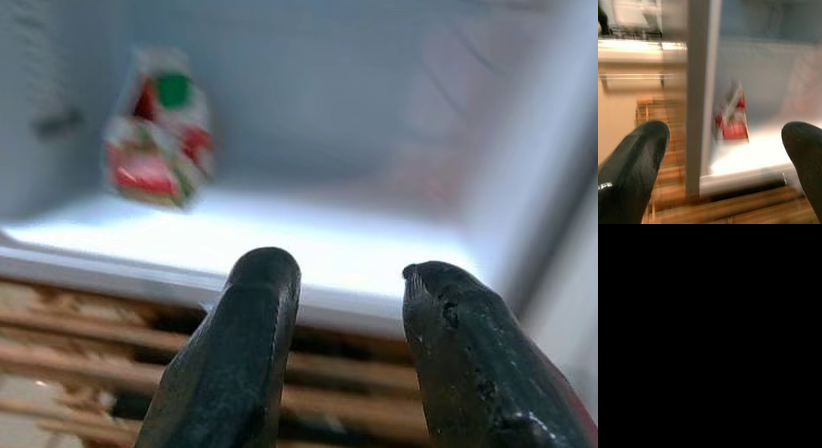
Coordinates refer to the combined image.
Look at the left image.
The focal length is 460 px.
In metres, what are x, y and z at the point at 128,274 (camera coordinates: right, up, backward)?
(-0.120, -0.036, -0.324)

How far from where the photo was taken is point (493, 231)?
0.345 metres

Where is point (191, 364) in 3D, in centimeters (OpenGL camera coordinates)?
(-1.4, -1.9, -6.1)

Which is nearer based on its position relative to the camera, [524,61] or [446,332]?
[446,332]

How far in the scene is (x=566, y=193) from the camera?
0.251 metres

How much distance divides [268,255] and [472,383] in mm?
42

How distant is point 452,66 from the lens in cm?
40.3

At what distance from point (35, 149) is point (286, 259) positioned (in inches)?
12.49

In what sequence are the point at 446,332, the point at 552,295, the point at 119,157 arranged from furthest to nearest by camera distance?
the point at 119,157
the point at 552,295
the point at 446,332

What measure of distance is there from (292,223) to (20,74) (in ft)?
0.715

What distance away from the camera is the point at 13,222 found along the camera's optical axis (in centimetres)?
33.1

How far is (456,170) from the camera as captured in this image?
1.429 ft

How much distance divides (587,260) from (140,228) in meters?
0.301

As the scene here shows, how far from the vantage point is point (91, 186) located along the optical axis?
0.383 meters

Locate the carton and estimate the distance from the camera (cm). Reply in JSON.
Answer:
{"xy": [159, 149], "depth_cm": 37.6}

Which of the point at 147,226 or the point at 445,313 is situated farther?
the point at 147,226

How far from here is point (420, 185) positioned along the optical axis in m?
0.450

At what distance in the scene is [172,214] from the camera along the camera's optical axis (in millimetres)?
371
